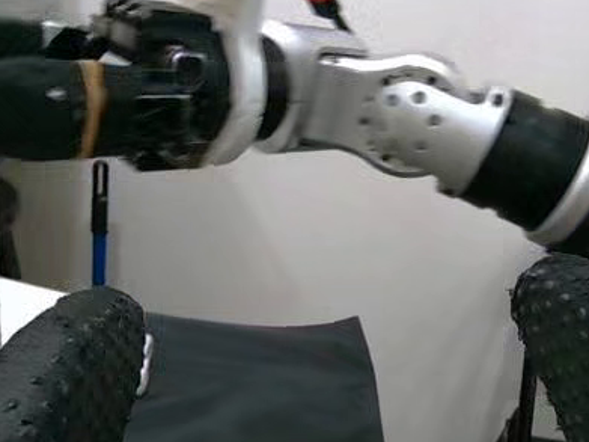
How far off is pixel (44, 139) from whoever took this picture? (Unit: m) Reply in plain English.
Along the camera's viewing axis, pixel (44, 139) is 0.196 meters out.
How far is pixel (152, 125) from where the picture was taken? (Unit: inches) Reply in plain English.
The estimated depth of pixel (152, 125) from the camera is 8.7 inches.
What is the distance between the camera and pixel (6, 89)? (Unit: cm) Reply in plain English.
Pixel (6, 89) is at a depth of 18.9 centimeters.
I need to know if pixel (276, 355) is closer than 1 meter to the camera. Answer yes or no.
yes
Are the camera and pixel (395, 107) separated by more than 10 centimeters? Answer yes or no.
yes
